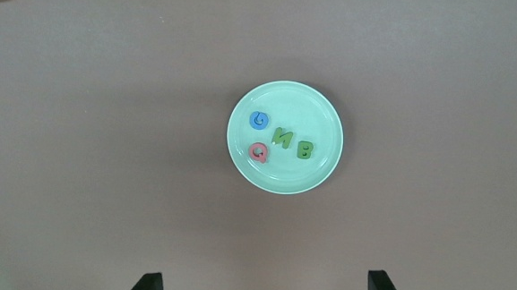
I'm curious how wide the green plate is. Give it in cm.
19.8 cm

